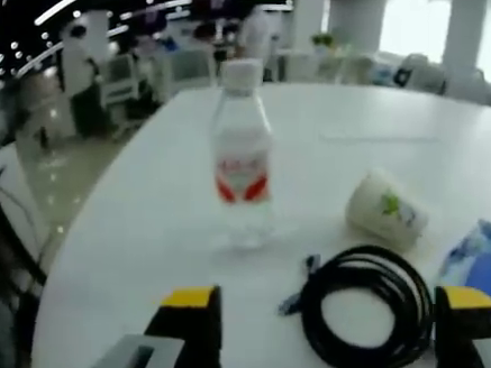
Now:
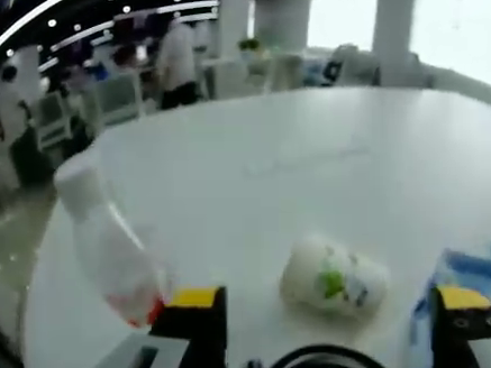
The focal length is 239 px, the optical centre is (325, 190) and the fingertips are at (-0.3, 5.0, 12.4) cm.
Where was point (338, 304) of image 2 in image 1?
[392, 221]
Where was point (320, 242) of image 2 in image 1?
[384, 178]
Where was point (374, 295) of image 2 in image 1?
[421, 219]
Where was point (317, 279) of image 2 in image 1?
[380, 199]
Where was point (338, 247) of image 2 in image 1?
[398, 184]
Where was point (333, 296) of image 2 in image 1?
[389, 214]
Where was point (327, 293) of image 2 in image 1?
[385, 211]
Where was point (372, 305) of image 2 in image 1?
[418, 227]
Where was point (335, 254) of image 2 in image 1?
[395, 186]
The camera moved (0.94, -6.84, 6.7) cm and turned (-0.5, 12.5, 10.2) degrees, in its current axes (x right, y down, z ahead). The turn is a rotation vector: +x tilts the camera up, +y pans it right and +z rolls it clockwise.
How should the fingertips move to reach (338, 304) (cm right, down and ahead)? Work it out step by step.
Same point in image 1: (392, 221)
Lens distortion: too large to triangulate
Estimated depth ≈ 17.4 cm
Right of the camera ≈ 1.0 cm
Down from the camera ≈ 9.0 cm
From the fingertips = (right, down, depth) - fingertips = (1.0, 9.0, 17.4) - (-0.3, 5.0, 12.4) = (1.3, 4.0, 5.0) cm
Would the fingertips close on that exact spot? no
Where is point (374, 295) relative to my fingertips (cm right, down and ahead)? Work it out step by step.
Same point in image 1: (421, 219)
Lens distortion: too large to triangulate
Estimated depth ≈ 17.3 cm
Right of the camera ≈ 3.9 cm
Down from the camera ≈ 8.3 cm
From the fingertips = (right, down, depth) - fingertips = (3.9, 8.3, 17.3) - (-0.3, 5.0, 12.4) = (4.2, 3.3, 4.9) cm
Would the fingertips close on that exact spot? no
